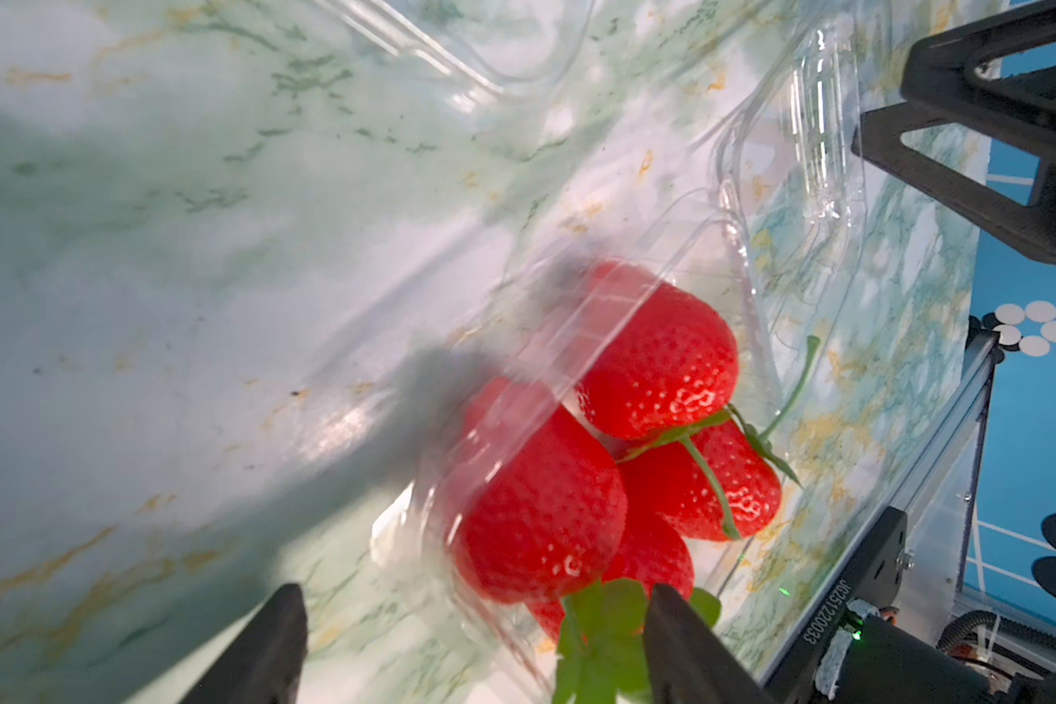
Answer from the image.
How far should the jaws open to grab the strawberry at (662,377)? (Unit: millimeters) Number only.
35

What depth would a depth sensor at the camera report for the strawberry at (662,377)? (Unit: millimeters) Number only.
126

